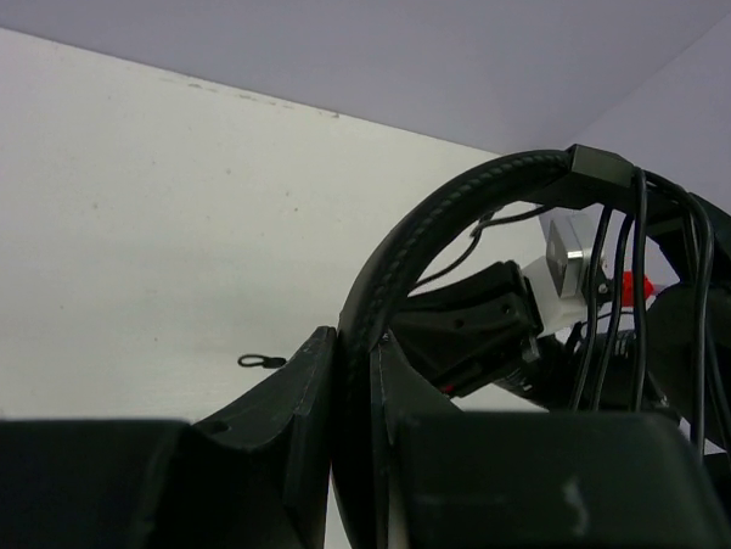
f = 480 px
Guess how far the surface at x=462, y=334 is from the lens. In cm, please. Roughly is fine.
32 cm.
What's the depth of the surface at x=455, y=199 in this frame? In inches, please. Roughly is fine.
5 in.
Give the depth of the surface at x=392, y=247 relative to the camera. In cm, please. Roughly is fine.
13 cm.
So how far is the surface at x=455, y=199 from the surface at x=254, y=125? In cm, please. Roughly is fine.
66 cm.
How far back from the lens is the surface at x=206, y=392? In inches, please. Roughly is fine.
21 in.
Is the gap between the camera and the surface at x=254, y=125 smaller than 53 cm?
No.
